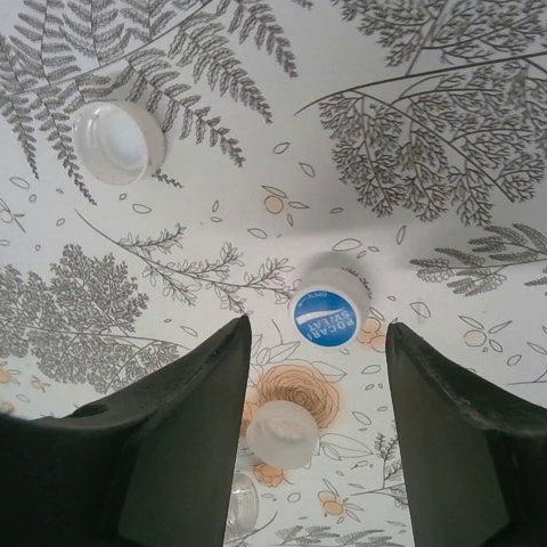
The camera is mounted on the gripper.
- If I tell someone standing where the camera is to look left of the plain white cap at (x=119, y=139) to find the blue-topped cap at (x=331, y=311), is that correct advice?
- No.
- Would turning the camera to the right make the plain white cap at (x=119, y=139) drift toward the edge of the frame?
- Yes.
